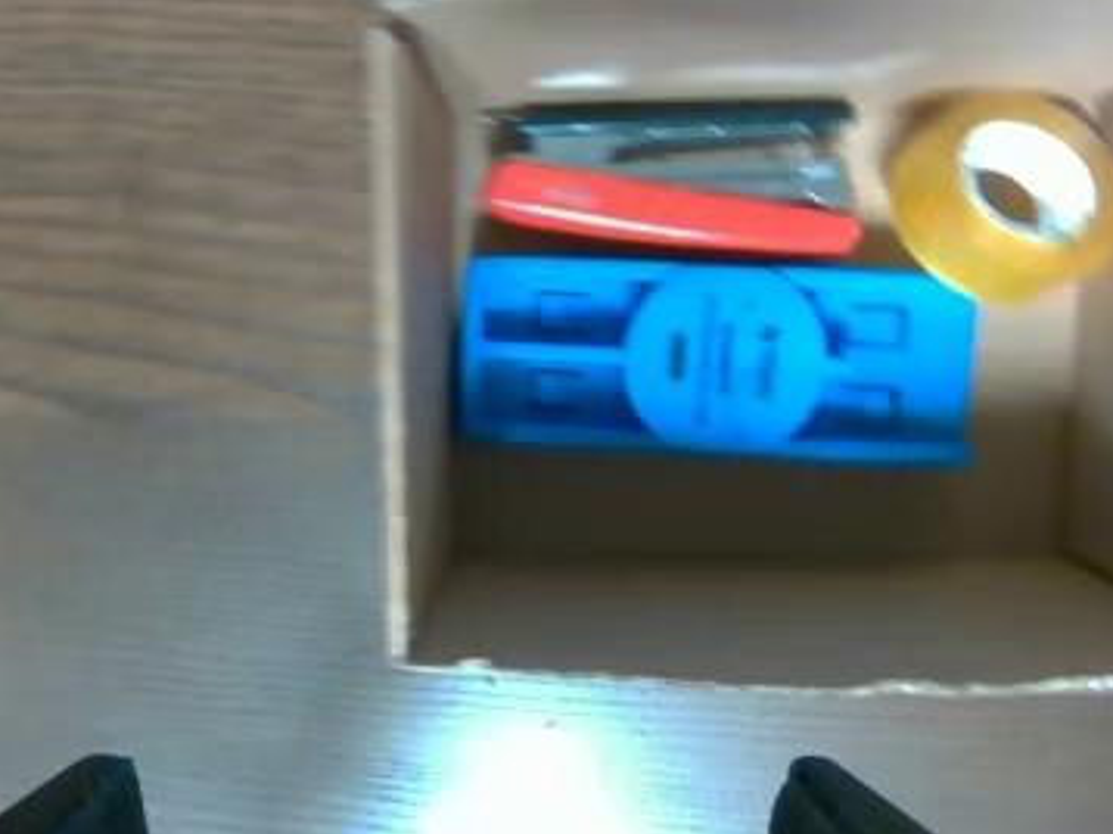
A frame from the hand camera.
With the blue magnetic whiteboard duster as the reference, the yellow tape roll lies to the right in the picture.
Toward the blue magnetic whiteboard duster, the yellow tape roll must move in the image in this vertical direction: down.
